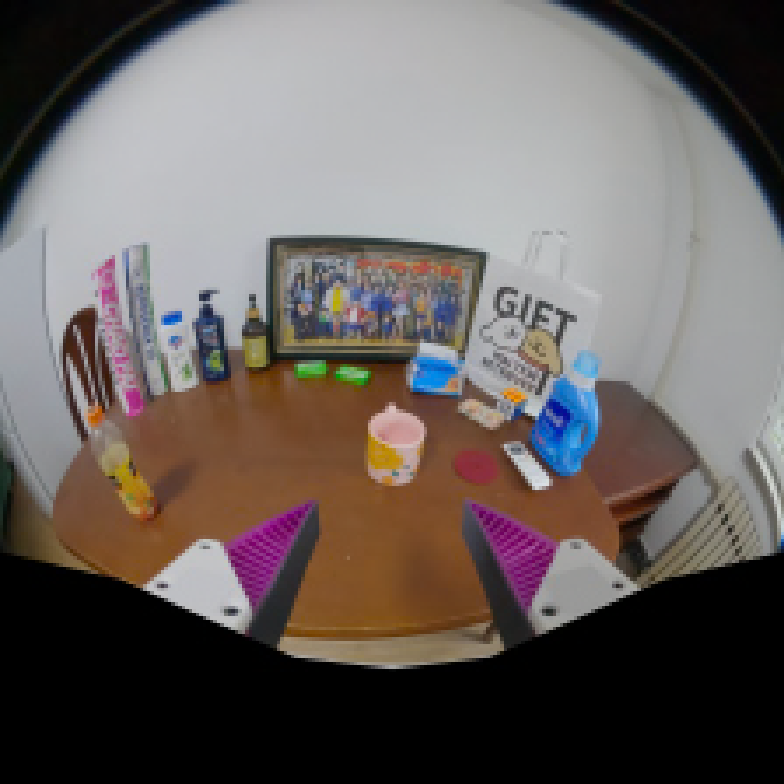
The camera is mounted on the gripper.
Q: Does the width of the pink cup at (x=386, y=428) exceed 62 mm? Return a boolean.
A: true
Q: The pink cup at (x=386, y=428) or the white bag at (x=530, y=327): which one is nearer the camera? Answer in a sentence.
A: In the depth comparison of the pink cup at (x=386, y=428) and the white bag at (x=530, y=327), the closer one is the pink cup.
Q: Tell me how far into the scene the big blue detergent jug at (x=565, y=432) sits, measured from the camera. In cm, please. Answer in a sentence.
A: The range from the camera to the big blue detergent jug at (x=565, y=432) is 54 cm.
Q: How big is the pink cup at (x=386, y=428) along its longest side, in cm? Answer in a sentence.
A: In the real world, the longest dimension of the pink cup at (x=386, y=428) is about 13 cm.
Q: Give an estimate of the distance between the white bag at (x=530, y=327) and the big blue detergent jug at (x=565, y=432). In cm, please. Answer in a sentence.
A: A string stretched from the white bag at (x=530, y=327) to the big blue detergent jug at (x=565, y=432) would measure 27 cm.
